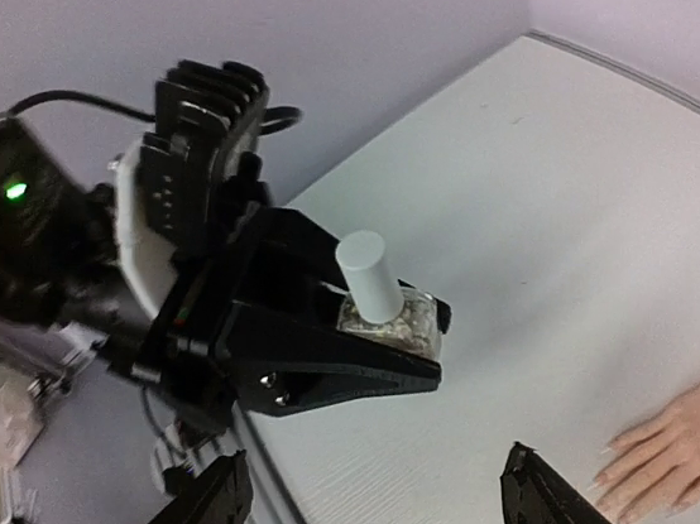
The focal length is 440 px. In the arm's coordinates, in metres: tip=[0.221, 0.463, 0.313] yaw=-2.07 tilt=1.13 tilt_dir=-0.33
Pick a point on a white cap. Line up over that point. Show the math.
White cap: pixel (375, 288)
Where the gripper would land: (499, 509)
Gap right in the image ≈ -0.007 m
Gap up in the image ≈ 0.060 m
Image right, in the arm's axes = (cos(yaw), sin(yaw)) = (cos(-2.07), sin(-2.07)) = (-0.479, -0.878)
Image up, in the arm's axes = (-sin(yaw), cos(yaw)) = (0.878, -0.479)
Move = gap right × image right + gap up × image up = -0.007 × (-0.479, -0.878) + 0.060 × (0.878, -0.479) = (0.056, -0.023) m
New position = tip + move = (0.221, 0.463) + (0.056, -0.023) = (0.277, 0.440) m
Length of the move = √(0.056² + (-0.023)²) = 0.061 m
Already lined up (within 0.02 m)? 0.061 ≥ 0.02, so no
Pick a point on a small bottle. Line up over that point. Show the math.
Small bottle: pixel (394, 316)
Where the gripper would land: (499, 509)
Gap right in the image ≈ -0.006 m
Gap up in the image ≈ 0.058 m
Image right, in the arm's axes = (cos(yaw), sin(yaw)) = (cos(-2.07), sin(-2.07)) = (-0.479, -0.878)
Image up, in the arm's axes = (-sin(yaw), cos(yaw)) = (0.878, -0.479)
Move = gap right × image right + gap up × image up = -0.006 × (-0.479, -0.878) + 0.058 × (0.878, -0.479) = (0.054, -0.023) m
New position = tip + move = (0.221, 0.463) + (0.054, -0.023) = (0.275, 0.440) m
Length of the move = √(0.054² + (-0.023)²) = 0.059 m
Already lined up (within 0.02 m)? 0.059 ≥ 0.02, so no
